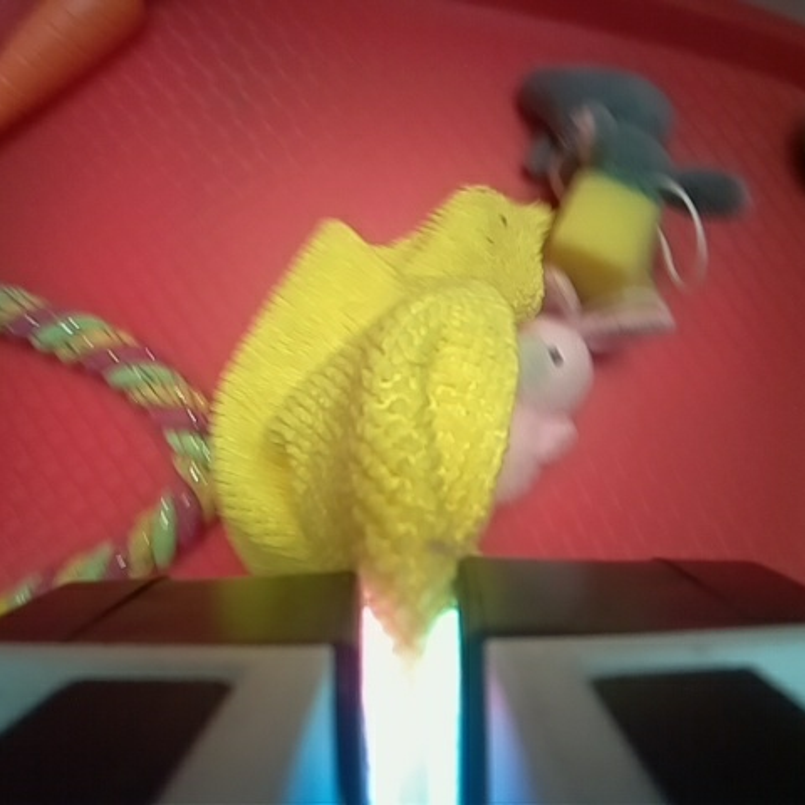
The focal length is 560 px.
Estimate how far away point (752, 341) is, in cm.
20.2
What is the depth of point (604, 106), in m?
0.188
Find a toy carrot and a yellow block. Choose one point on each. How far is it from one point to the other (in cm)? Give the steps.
Toy carrot: pixel (64, 37), depth ~ 18.4 cm
Yellow block: pixel (604, 230), depth ~ 17.6 cm
Offset across the image ~ 20.1 cm
Depth offset = 18.4 - 17.6 = 0.8 cm
Distance = sqrt(offset across the image**2 + depth offset**2) = sqrt(20.1**2 + 0.8**2) = 20.1 cm
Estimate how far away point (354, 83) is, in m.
0.202
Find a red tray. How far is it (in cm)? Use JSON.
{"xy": [153, 202], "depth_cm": 19.7}
